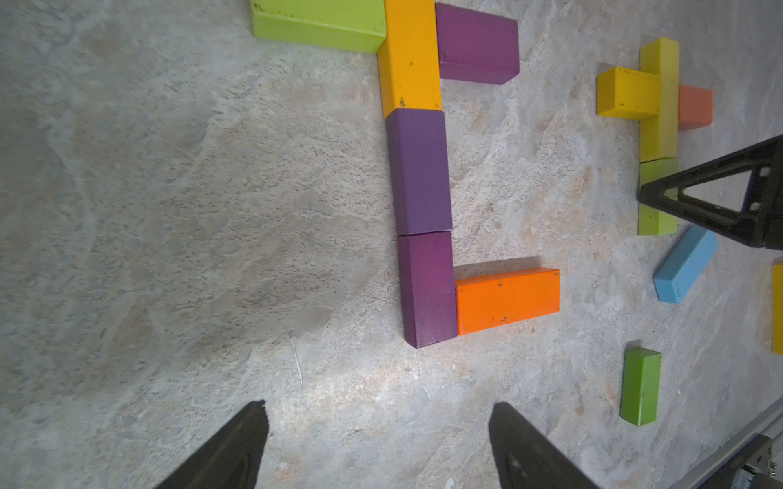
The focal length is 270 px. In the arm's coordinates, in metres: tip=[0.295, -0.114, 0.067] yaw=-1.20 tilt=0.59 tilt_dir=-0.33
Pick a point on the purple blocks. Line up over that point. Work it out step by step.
Purple blocks: pixel (419, 169)
Spot straight below the gripper: (340, 356)
Gap right in the image ≈ 0.037 m
Gap up in the image ≈ 0.091 m
Image right, in the arm's axes = (cos(yaw), sin(yaw)) = (cos(-1.20), sin(-1.20)) = (0.362, -0.932)
Image up, in the arm's axes = (-sin(yaw), cos(yaw)) = (0.932, 0.362)
Move = gap right × image right + gap up × image up = 0.037 × (0.362, -0.932) + 0.091 × (0.932, 0.362) = (0.098, -0.002) m
Goal = tip + move = (0.295, -0.114) + (0.098, -0.002) = (0.393, -0.116) m
Length of the move = √(0.098² + (-0.002)²) = 0.098 m
Lined up before the move (within 0.02 m)? 0.098 ≥ 0.02, so no
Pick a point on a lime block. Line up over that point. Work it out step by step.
Lime block: pixel (655, 171)
Spot straight below the gripper: (340, 356)
Gap right in the image ≈ 0.268 m
Gap up in the image ≈ 0.112 m
Image right, in the arm's axes = (cos(yaw), sin(yaw)) = (cos(-1.20), sin(-1.20)) = (0.362, -0.932)
Image up, in the arm's axes = (-sin(yaw), cos(yaw)) = (0.932, 0.362)
Move = gap right × image right + gap up × image up = 0.268 × (0.362, -0.932) + 0.112 × (0.932, 0.362) = (0.201, -0.209) m
Goal = tip + move = (0.295, -0.114) + (0.201, -0.209) = (0.496, -0.323) m
Length of the move = √(0.201² + (-0.209)²) = 0.290 m
Lined up before the move (within 0.02 m)? 0.290 ≥ 0.02, so no
